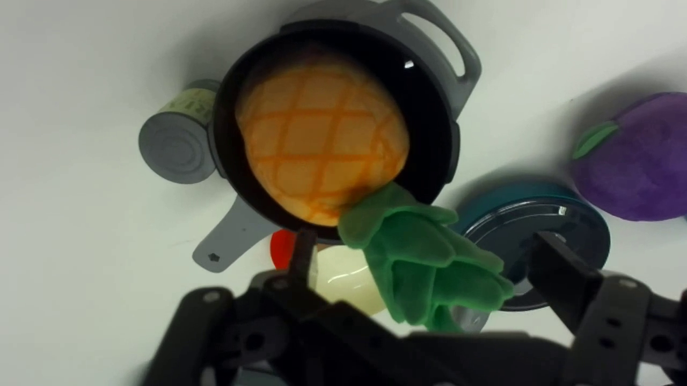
**how far apart the spot at x=630, y=23 and the point near x=321, y=134
Measure in cm.**
20.2 cm

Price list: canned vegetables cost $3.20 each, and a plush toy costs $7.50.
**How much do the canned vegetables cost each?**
The canned vegetables cost $3.20 each.

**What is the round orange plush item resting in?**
It is resting in the grey pot with the dark inside.

**How far does the camera sit from the tin can near x=177, y=145? Measure in cm.**
21.3 cm

**Give me the depth of the spot at x=122, y=119. Measure in cm.**
27.2 cm

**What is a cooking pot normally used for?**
Cooking food

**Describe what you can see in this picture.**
Several toy-like kitchen and food items sit on a white surface, including plush items, cookware and a can. Black gripper parts reach in from the bottom edge.

